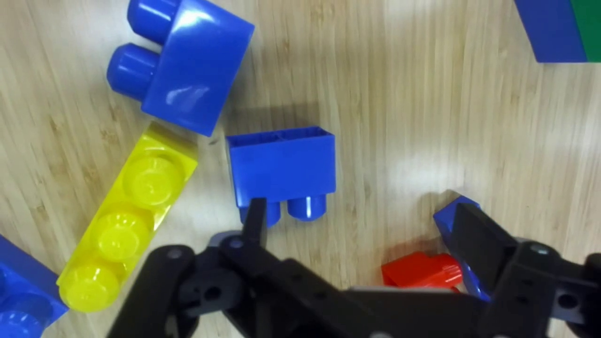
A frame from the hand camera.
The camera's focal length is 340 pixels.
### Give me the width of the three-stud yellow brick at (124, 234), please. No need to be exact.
approx. 3 cm

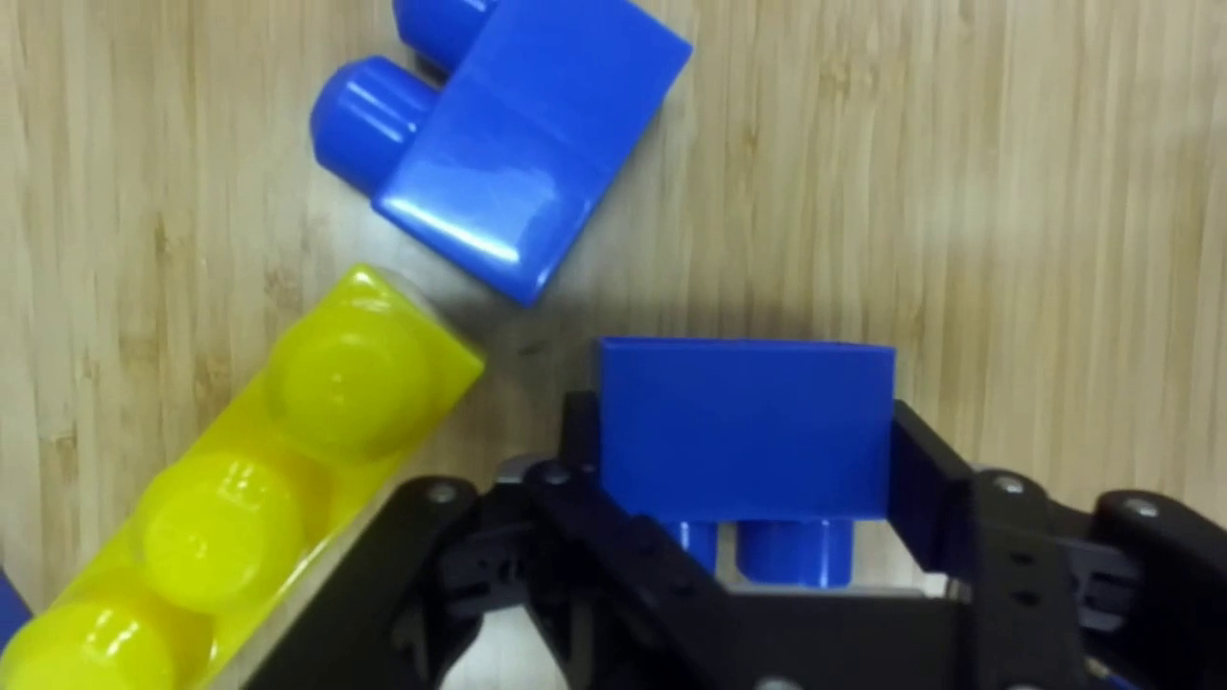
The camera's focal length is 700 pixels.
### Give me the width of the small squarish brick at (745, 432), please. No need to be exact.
approx. 6 cm

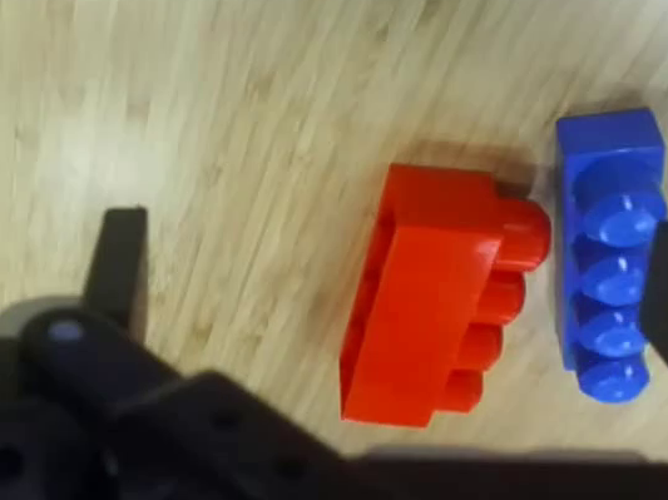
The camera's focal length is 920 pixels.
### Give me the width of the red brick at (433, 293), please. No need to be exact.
approx. 6 cm

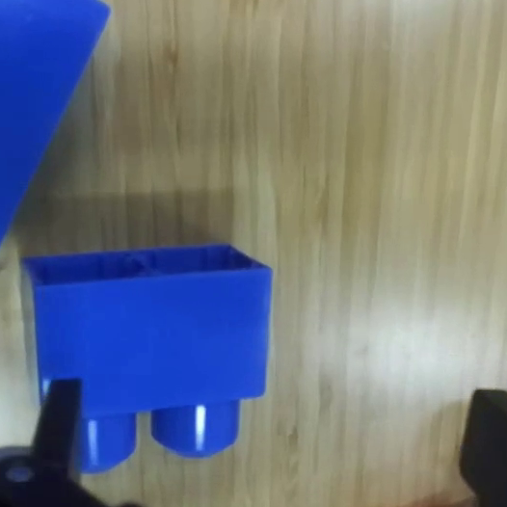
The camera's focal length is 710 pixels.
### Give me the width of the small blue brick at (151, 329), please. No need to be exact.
approx. 6 cm

